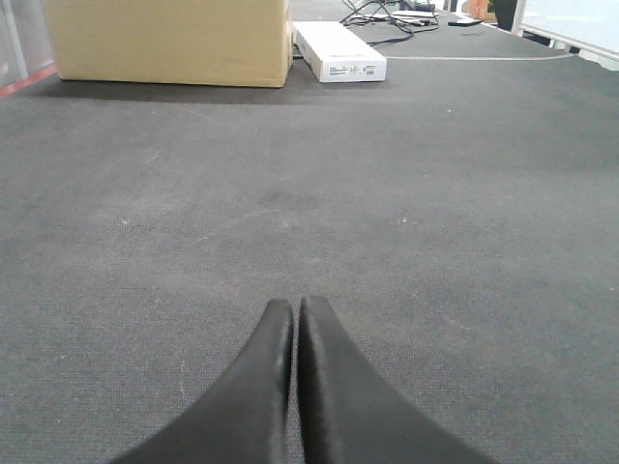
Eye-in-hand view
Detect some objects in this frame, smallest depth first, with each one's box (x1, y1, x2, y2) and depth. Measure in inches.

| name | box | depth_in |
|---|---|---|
| brown cardboard box | [43, 0, 292, 87] | 36.3 |
| white rectangular box | [294, 21, 387, 82] | 41.8 |
| whiteboard | [520, 0, 619, 58] | 50.4 |

